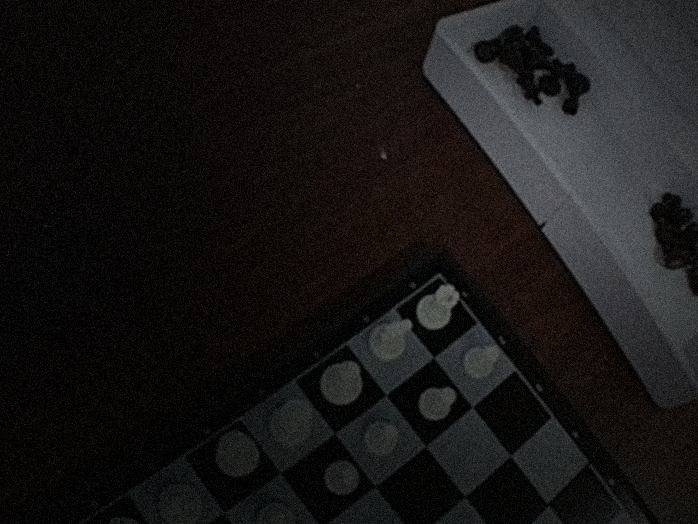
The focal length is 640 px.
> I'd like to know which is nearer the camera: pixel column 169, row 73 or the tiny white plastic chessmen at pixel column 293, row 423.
The tiny white plastic chessmen at pixel column 293, row 423
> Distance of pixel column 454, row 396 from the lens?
29.5cm
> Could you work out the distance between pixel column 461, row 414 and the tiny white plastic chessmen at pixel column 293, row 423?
8.4cm
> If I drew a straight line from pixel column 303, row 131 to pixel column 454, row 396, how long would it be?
18.0cm
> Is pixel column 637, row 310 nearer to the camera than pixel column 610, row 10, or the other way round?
Pixel column 637, row 310
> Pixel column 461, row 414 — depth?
30.9cm
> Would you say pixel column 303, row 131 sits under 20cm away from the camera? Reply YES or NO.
NO
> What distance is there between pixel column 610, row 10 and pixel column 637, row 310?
26.2cm
